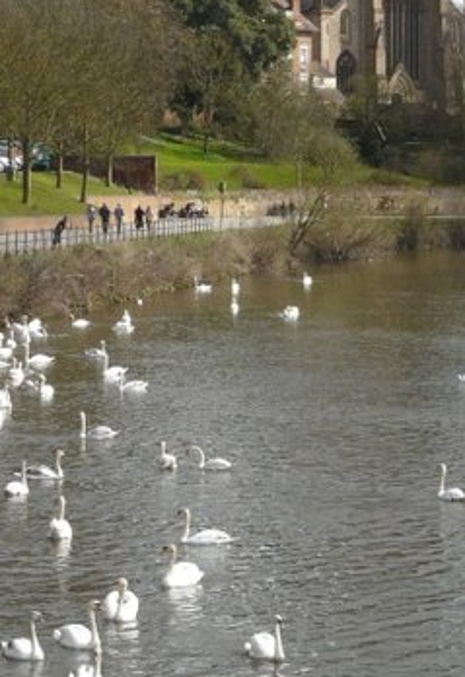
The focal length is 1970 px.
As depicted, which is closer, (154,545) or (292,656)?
(292,656)

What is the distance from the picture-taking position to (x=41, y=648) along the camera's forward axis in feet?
68.1

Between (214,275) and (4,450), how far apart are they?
114 ft

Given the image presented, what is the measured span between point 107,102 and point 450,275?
559 inches

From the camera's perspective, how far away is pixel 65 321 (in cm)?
5278

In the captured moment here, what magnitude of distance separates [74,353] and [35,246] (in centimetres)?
1241

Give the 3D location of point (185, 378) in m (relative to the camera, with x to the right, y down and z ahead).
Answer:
(-0.99, 0.84, 41.97)

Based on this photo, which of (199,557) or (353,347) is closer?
(199,557)

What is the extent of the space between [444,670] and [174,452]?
41.3 ft

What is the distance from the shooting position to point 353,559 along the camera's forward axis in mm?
24940

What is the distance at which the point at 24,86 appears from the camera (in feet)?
216

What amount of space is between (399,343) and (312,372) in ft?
20.6

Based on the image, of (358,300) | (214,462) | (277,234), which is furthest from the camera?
(277,234)

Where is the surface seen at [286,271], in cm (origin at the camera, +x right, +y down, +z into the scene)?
(199, -245, 7196)

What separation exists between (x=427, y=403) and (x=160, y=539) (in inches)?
525

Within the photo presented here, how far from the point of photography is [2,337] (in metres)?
46.0

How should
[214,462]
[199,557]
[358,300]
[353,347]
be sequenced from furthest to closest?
1. [358,300]
2. [353,347]
3. [214,462]
4. [199,557]

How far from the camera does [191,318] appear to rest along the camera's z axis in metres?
54.8

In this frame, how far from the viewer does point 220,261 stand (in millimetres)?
68392

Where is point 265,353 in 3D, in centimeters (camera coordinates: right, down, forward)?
(78, 34, 4654)

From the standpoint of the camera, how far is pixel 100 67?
72052mm

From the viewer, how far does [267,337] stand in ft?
164

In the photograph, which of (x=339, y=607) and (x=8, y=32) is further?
(x=8, y=32)
